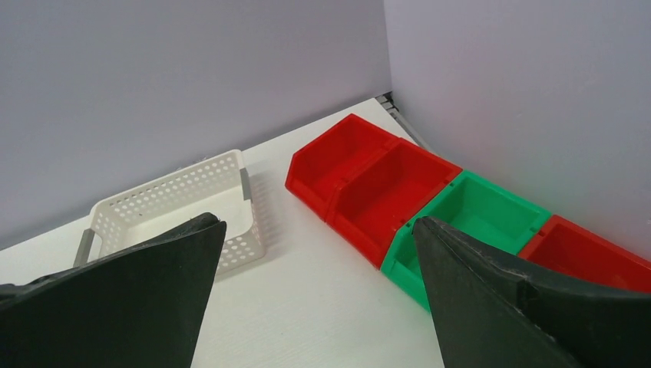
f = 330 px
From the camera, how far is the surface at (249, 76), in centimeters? 66.6
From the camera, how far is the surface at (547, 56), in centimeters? 34.8
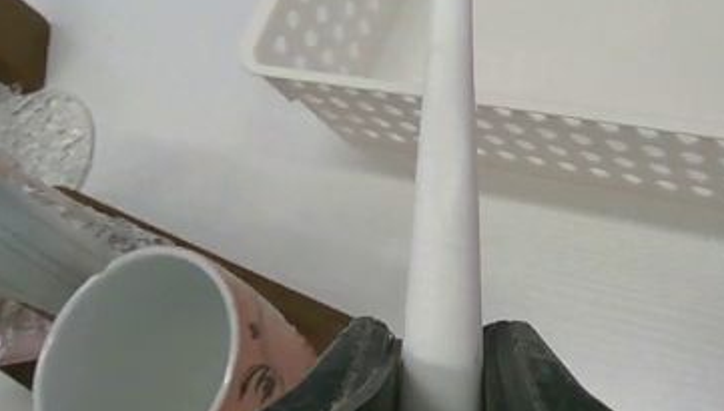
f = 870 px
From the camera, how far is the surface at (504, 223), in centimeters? 39.9
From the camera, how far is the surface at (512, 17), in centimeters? 44.7
